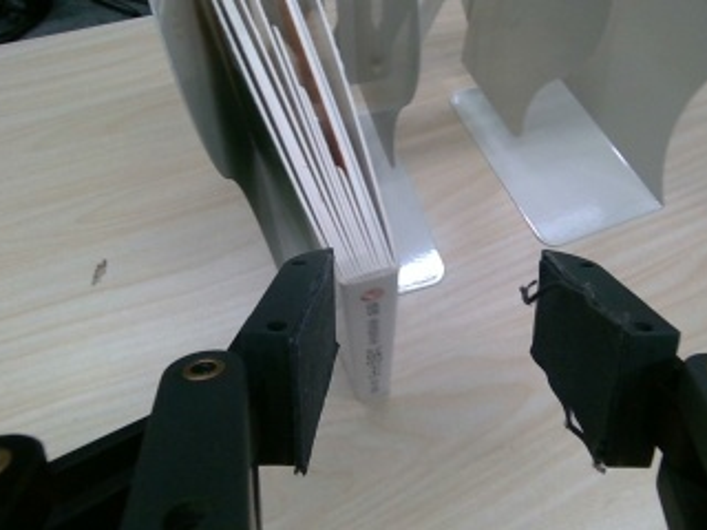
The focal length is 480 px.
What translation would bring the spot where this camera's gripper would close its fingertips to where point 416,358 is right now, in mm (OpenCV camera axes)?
(11, 41, 128)

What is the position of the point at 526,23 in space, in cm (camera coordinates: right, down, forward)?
(8.9, -12.4, 23.7)

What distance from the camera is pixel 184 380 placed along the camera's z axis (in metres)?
0.069

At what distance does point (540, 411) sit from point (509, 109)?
17.4 cm

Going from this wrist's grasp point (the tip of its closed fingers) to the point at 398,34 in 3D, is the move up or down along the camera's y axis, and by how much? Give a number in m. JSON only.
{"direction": "up", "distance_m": 0.139}

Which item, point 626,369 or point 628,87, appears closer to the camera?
point 626,369

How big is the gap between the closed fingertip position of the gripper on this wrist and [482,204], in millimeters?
187

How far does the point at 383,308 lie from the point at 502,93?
0.649 feet

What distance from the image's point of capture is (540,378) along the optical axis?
9.07 inches

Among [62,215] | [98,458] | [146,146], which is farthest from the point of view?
[146,146]

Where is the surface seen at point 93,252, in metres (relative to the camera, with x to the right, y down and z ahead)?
(-0.143, -0.007, 0.279)

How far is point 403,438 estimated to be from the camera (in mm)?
220

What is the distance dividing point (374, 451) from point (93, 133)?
0.268 m

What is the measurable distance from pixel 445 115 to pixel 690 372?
0.927 feet

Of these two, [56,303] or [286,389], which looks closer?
[286,389]

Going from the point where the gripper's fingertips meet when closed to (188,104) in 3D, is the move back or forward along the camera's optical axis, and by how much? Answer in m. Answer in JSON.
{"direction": "forward", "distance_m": 0.023}

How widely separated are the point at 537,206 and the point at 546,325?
20.2 centimetres

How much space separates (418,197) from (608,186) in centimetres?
12.0

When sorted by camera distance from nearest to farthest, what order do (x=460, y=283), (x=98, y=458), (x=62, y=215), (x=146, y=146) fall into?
1. (x=98, y=458)
2. (x=460, y=283)
3. (x=62, y=215)
4. (x=146, y=146)

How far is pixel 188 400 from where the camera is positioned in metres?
0.065

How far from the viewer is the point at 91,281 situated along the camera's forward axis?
0.884 ft

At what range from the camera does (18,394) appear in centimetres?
24.1

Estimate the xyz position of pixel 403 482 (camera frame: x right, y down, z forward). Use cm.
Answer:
(2.3, 9.7, 21.1)

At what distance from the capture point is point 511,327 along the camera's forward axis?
0.245 meters

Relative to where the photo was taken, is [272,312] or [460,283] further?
[460,283]

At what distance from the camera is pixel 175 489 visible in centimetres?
5.2

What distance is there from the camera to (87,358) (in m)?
0.248
